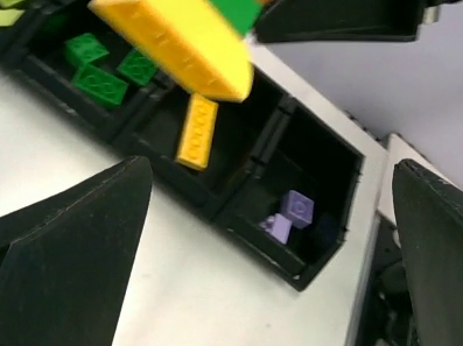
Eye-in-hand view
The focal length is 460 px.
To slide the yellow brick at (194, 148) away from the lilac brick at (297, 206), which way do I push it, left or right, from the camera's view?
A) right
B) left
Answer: B)
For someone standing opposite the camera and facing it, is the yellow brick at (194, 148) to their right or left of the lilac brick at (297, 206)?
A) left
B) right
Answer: B)
